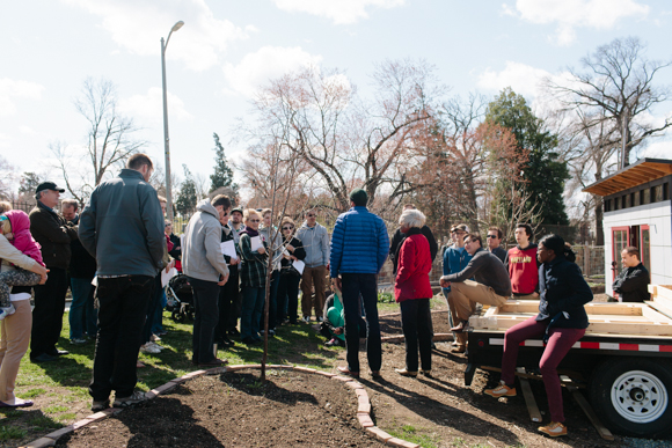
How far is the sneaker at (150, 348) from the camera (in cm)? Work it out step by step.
Edge pixels: (140, 350), (160, 350)
Real size across the line of sight: about 26.6 cm
Size in pixels = 160 - 140 = 20 px
Focal length: about 450 px
Distance from the camera = focal length * real size / size in pixels = 450 * 26.6 / 20 = 598.5 cm
